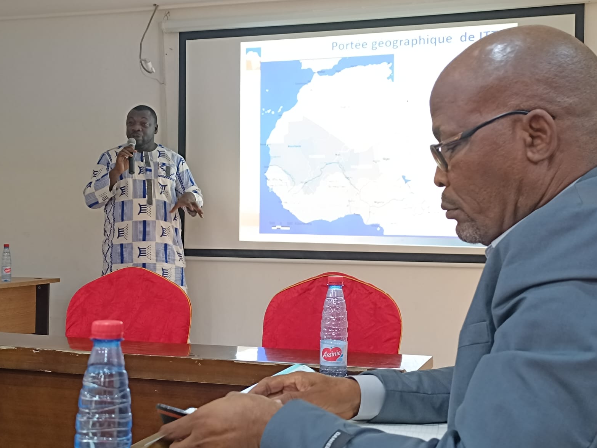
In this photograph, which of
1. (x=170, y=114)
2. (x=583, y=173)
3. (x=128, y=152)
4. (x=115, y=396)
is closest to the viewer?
(x=583, y=173)

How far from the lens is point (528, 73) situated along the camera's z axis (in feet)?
2.43

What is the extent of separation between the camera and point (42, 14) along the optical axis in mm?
4214

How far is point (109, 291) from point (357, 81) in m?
2.30

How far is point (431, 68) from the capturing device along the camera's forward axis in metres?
3.62

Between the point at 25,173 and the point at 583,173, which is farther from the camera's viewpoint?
the point at 25,173

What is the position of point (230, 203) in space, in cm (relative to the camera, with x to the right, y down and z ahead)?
(-46, -13, 393)

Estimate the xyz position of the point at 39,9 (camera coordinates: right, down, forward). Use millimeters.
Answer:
(-1849, -1530, 4171)

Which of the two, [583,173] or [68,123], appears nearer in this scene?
[583,173]

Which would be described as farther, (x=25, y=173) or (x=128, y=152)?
(x=25, y=173)

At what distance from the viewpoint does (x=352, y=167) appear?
3.74 meters

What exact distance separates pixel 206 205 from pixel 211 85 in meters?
0.81

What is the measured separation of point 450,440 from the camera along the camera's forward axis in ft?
2.10

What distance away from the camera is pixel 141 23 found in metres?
4.08

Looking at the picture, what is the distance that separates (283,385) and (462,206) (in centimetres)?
43

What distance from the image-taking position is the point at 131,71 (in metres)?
4.10

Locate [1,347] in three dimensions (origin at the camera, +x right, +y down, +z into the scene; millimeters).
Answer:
(-781, 323, 1535)

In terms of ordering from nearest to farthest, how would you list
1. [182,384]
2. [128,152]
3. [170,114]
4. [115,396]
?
[115,396] < [182,384] < [128,152] < [170,114]

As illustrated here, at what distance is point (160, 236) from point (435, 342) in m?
1.81

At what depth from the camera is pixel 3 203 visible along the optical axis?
14.1 ft

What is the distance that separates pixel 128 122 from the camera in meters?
3.59

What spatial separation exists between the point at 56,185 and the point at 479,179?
3.96m

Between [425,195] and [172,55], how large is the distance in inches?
77.2
